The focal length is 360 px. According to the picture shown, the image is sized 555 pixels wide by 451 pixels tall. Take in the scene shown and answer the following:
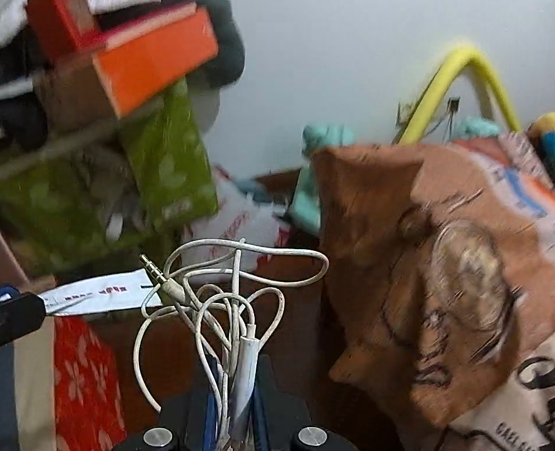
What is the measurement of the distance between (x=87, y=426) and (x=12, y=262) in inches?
13.87

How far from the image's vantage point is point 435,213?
0.40 metres

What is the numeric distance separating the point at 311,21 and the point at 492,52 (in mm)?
801

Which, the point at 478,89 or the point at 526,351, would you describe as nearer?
the point at 526,351

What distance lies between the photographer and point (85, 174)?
55.9 centimetres

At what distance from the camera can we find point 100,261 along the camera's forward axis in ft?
2.51

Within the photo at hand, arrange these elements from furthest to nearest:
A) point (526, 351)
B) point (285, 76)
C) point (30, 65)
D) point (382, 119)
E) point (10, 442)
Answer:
1. point (382, 119)
2. point (285, 76)
3. point (30, 65)
4. point (10, 442)
5. point (526, 351)

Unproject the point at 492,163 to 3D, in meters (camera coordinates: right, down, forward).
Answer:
(0.346, -0.110, 0.503)

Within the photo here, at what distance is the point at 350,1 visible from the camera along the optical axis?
0.93 m

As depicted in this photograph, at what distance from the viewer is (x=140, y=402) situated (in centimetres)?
72.3

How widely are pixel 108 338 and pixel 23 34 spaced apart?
2.517 feet

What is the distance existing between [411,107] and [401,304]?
1050 mm

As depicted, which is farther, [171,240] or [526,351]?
[171,240]

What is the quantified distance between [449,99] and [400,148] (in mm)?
968

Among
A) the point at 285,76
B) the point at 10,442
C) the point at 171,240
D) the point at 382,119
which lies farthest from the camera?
the point at 382,119

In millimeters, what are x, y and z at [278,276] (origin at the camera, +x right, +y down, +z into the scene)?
(5, 141, 1005)

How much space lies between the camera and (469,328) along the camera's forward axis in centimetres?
35.6

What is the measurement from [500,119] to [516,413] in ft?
4.90

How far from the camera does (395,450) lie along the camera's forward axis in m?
0.63

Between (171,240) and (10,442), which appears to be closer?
(10,442)

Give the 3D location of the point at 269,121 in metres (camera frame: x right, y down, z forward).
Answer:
(-0.020, -0.333, 1.124)

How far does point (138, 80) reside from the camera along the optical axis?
1.423 feet

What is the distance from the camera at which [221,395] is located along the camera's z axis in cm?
9.4
